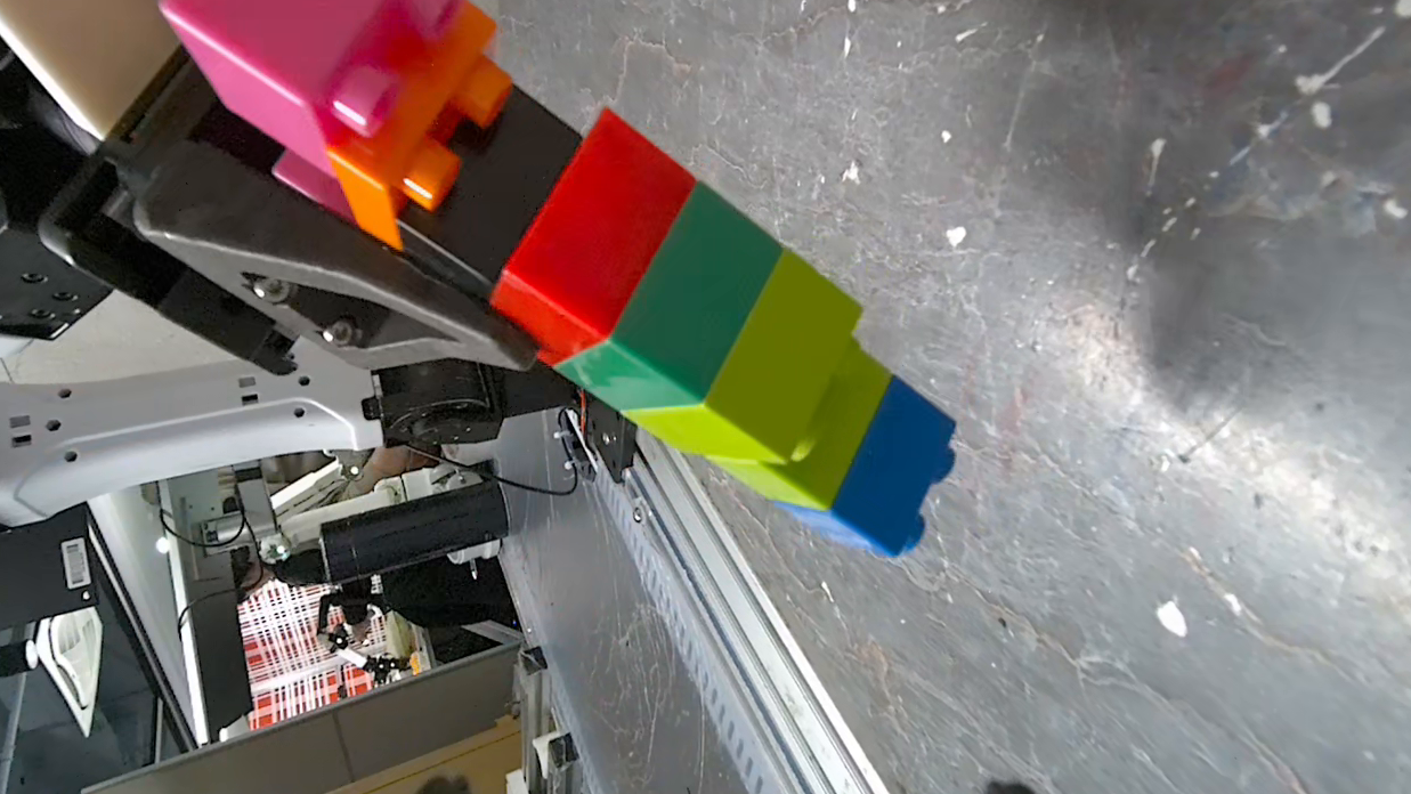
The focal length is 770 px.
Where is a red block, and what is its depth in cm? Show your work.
Location: (573, 273)
Edge pixels: (539, 212), (643, 276)
Apparent size = √((643 − 539)² + (276 − 212)²) = 122 px
Physical size ≈ 1.9 cm
Distance from the camera = focal length × physical size / apparent size = 770 × 1.9 / 122 = 12.0 cm
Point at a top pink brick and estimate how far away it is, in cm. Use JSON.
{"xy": [299, 7], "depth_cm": 10.9}
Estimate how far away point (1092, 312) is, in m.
0.199
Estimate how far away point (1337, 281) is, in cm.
15.1
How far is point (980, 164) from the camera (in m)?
0.223
